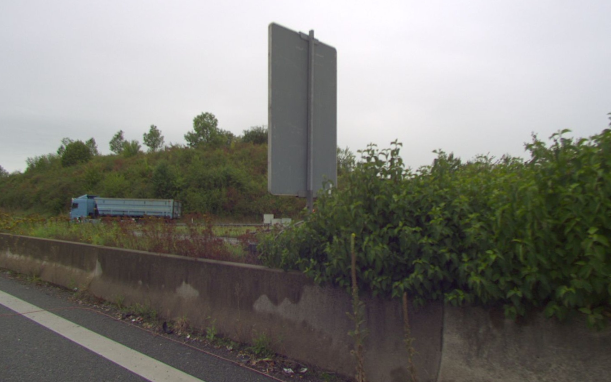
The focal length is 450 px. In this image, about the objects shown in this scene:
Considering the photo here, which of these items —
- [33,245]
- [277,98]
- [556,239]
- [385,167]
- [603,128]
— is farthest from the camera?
[33,245]

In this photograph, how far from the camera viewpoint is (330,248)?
3.96 m

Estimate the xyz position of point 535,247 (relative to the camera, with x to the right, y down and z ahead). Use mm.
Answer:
(1367, 330, 2743)

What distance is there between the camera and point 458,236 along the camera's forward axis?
129 inches

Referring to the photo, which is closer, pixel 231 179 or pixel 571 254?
pixel 571 254

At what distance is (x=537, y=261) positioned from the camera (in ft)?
9.87

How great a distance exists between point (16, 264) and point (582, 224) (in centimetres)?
1080

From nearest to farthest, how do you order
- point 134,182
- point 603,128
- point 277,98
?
point 603,128, point 277,98, point 134,182

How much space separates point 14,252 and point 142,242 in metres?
4.55

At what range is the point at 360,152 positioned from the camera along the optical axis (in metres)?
4.05

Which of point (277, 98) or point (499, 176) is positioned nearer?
point (499, 176)

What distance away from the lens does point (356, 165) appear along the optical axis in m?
4.12

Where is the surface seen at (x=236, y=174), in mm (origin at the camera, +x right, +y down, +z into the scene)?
(-10184, -2426, 65539)

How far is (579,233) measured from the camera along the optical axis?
9.14 feet

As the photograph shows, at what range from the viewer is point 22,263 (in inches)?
372

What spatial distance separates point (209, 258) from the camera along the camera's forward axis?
5683 millimetres

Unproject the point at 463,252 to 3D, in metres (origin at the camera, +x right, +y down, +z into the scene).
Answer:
(1.10, 0.42, 3.18)

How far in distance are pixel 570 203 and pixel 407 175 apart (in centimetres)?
135

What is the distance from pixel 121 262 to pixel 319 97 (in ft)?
12.7

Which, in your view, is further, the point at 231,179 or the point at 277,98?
the point at 231,179

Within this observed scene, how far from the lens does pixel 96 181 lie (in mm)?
73976

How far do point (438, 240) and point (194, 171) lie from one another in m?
66.2

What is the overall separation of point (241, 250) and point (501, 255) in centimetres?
367
